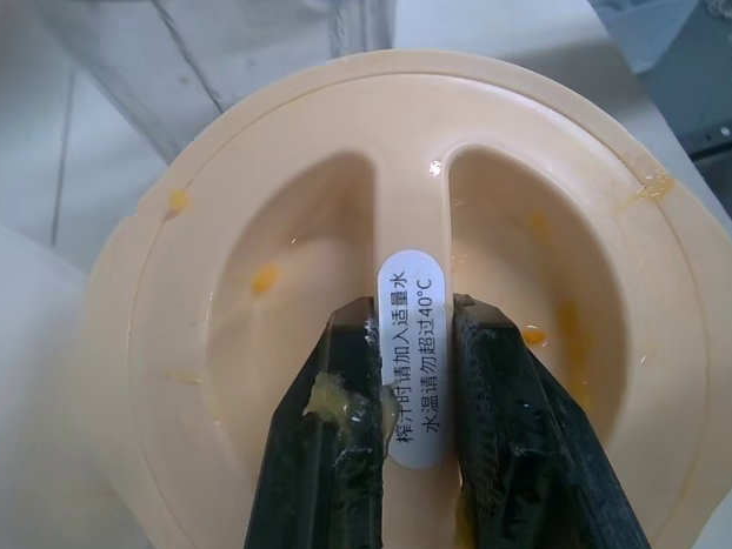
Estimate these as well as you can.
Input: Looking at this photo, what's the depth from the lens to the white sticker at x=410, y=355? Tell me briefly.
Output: Roughly 8.6 centimetres.
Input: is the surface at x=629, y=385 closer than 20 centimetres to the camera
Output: yes
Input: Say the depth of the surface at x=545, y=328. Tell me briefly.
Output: The camera is 11.1 centimetres from the surface at x=545, y=328.
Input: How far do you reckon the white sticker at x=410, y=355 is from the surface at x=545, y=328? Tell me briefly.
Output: roughly 4.3 centimetres
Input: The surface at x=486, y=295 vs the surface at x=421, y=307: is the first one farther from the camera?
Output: yes
